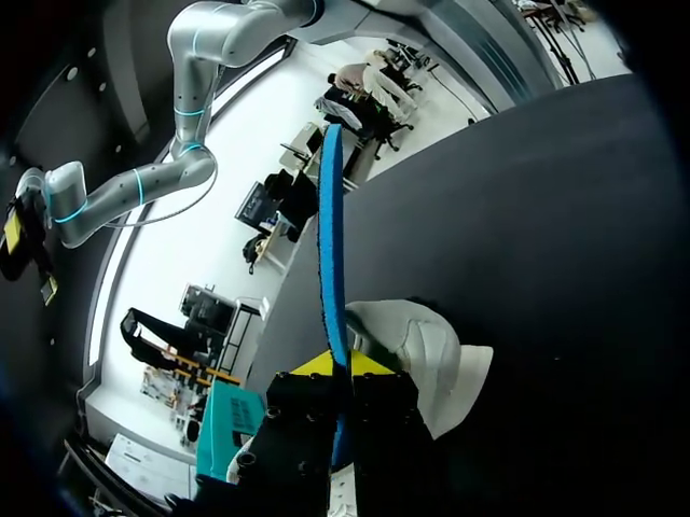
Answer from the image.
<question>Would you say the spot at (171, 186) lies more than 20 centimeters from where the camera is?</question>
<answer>Yes</answer>
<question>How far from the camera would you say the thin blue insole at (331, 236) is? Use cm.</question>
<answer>8.2 centimeters</answer>
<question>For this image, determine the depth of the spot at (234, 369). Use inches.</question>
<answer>103.1 inches</answer>
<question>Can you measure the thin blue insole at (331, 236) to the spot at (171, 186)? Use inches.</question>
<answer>23.5 inches</answer>
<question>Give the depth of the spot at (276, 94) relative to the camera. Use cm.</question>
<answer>307.8 centimeters</answer>
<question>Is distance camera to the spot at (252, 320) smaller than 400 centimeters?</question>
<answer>Yes</answer>
